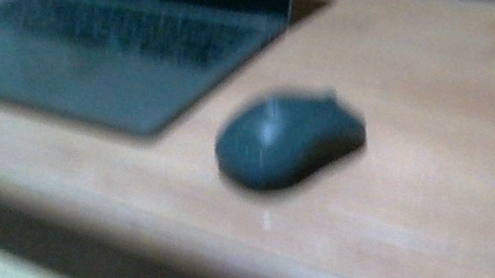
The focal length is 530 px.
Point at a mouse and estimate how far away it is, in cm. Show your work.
Position in the image: (292, 134)
Edges: (222, 172), (341, 106)
Size in the image = sqrt((341 - 222)^2 + (172 - 106)^2) = 136 px
Actual size: about 8.0 cm
Depth = focal length * actual size / size in the image = 530 * 8.0 / 136 = 31.2 cm
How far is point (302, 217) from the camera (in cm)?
27.8
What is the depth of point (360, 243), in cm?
26.1
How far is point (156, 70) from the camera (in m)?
0.402
